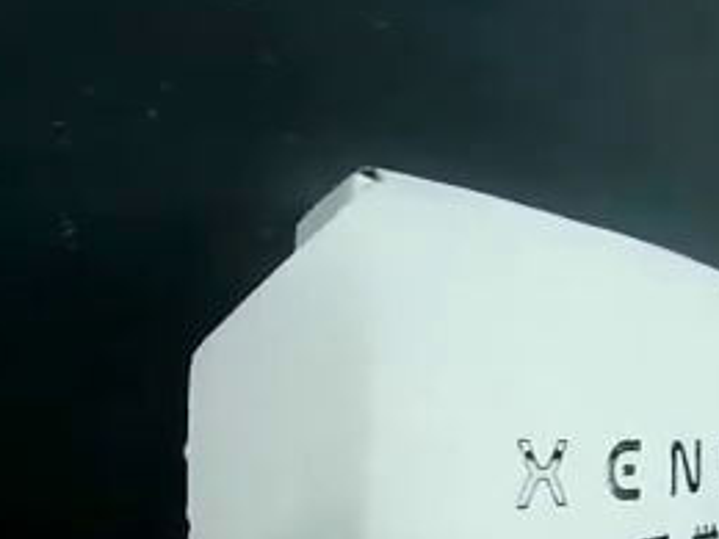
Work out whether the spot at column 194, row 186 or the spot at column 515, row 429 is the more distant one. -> spot at column 194, row 186
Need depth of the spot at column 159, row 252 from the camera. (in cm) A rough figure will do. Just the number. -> 14
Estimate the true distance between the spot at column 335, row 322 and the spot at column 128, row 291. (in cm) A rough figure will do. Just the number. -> 5
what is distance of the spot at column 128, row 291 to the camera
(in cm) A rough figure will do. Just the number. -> 13
